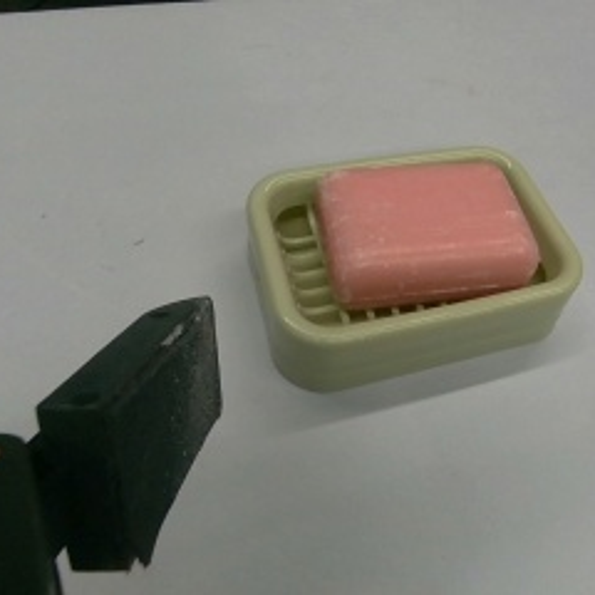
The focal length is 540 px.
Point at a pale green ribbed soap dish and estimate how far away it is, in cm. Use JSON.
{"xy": [338, 348], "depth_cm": 18.0}
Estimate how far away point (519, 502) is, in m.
0.186
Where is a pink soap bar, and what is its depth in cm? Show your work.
Position in the image: (427, 241)
Opposite edges: (323, 242), (525, 222)
Span in pixels = sqrt((525 - 323)**2 + (242 - 222)**2) = 203 px
True span ~ 7.4 cm
Depth = focal length * true span / span in pixels = 540 * 7.4 / 203 = 19.7 cm
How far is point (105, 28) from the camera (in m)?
0.311
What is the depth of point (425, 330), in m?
0.189
